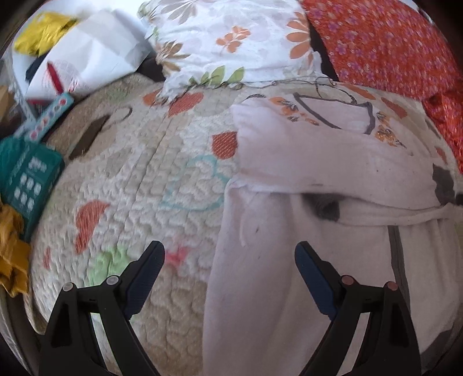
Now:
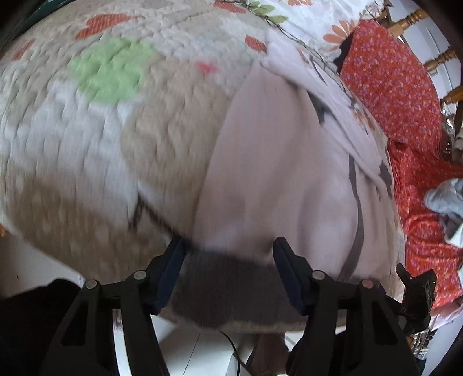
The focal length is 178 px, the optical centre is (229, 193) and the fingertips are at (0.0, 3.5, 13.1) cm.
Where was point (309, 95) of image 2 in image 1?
[304, 196]
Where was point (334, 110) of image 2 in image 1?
[346, 190]
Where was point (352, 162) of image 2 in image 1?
[395, 231]
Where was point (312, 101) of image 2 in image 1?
[311, 203]
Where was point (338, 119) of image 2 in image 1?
[357, 196]
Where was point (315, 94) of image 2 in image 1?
[311, 191]
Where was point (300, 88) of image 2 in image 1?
[289, 196]
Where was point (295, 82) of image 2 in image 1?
[279, 192]
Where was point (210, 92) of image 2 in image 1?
[186, 290]
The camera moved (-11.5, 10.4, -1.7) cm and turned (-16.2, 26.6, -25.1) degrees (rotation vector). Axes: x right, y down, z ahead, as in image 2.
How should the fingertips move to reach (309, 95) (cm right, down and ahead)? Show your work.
Same point in image 1: (304, 196)
Lens distortion: too large to triangulate
Depth by eye ≈ 20.4 cm
Right of the camera ≈ 11.3 cm
Down from the camera ≈ -13.8 cm
Offset = (right, down, depth) - fingertips = (11.3, -13.8, 20.4) - (0.0, 3.5, 13.1) = (11.3, -17.3, 7.3) cm
Would the fingertips close on that exact spot? no
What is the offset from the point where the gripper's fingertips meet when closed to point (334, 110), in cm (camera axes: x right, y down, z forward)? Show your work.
Same point in image 1: (346, 190)
Lens distortion: too large to triangulate
Depth by eye ≈ 21.3 cm
Right of the camera ≈ 16.0 cm
Down from the camera ≈ -12.5 cm
Offset = (right, down, depth) - fingertips = (16.0, -12.5, 21.3) - (0.0, 3.5, 13.1) = (16.0, -16.0, 8.2) cm
Would the fingertips close on that exact spot? no
